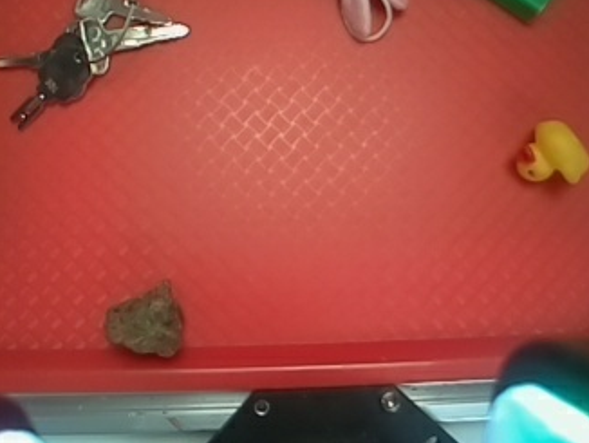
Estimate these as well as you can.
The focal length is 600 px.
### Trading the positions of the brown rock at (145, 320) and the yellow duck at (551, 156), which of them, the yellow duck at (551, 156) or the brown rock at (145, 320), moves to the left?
the yellow duck

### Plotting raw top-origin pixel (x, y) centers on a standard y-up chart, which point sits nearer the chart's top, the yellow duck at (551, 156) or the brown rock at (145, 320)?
the brown rock

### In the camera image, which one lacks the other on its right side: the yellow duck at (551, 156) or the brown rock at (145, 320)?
the yellow duck

